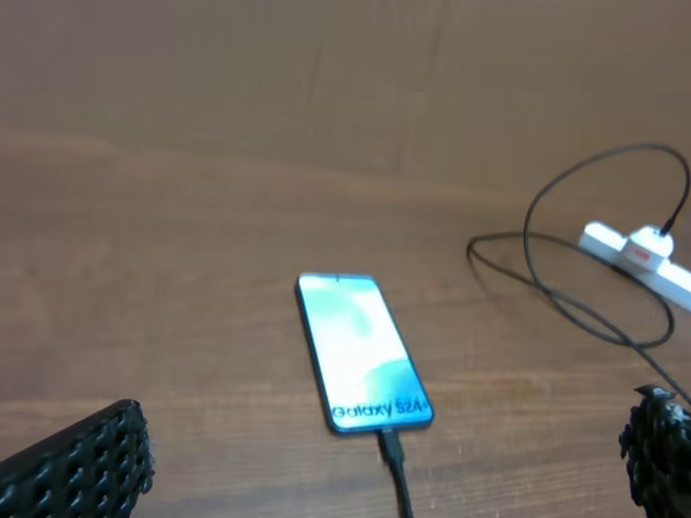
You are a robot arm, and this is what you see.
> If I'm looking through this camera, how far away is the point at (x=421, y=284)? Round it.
roughly 0.47 m
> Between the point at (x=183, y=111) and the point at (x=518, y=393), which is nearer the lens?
the point at (x=518, y=393)
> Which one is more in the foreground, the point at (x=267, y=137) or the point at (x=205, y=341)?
the point at (x=205, y=341)
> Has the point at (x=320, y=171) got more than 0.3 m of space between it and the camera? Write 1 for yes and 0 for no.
1
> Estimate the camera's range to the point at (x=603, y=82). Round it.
roughly 0.69 m
